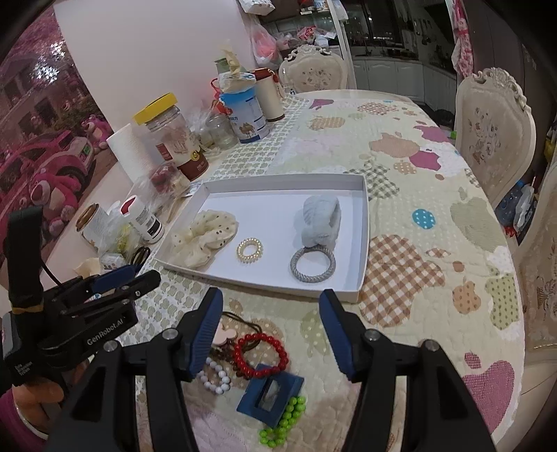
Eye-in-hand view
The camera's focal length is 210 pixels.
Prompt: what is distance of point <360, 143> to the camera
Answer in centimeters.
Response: I'd estimate 43.3 cm.

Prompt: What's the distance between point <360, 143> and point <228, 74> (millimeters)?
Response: About 385 mm, straight-line.

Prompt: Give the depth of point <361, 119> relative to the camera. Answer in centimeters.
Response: Roughly 51.0 cm from the viewpoint.

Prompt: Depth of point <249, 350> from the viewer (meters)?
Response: It's 0.233 m away.

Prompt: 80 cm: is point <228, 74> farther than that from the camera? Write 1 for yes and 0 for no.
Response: 0

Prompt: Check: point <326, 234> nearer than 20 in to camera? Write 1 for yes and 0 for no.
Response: 1

